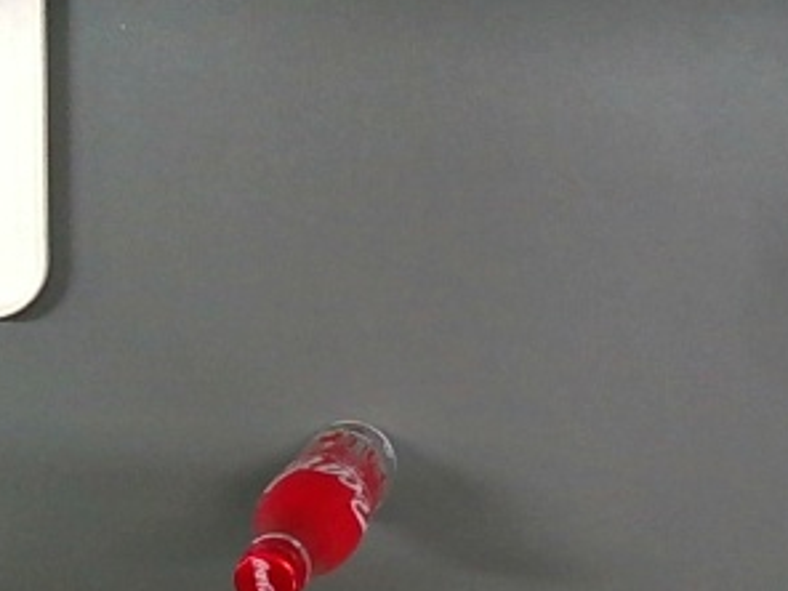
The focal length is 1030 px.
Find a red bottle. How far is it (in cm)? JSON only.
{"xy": [318, 507], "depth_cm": 47.3}
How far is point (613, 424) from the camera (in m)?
0.604
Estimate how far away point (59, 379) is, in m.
0.601
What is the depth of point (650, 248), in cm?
58.7
